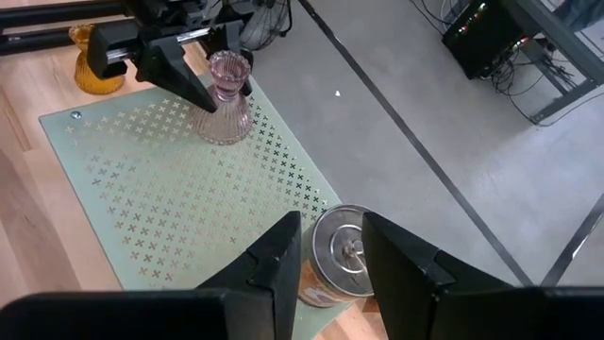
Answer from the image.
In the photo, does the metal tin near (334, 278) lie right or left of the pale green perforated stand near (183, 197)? Right
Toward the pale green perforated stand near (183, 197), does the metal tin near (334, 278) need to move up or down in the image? Up
